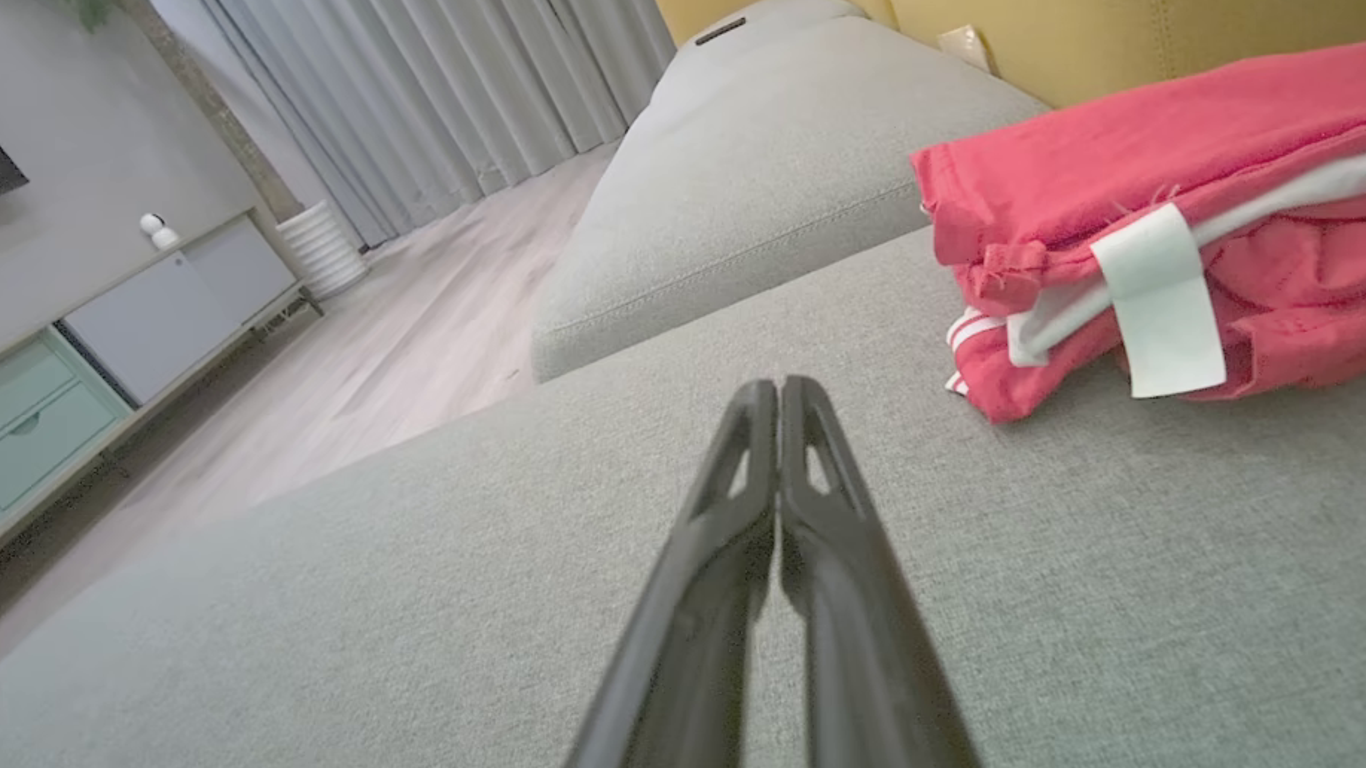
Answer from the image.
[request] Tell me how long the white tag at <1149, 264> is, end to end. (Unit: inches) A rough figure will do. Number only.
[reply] 2
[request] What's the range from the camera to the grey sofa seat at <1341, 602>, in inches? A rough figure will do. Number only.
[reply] 7
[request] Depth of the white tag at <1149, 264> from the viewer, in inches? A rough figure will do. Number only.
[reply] 8
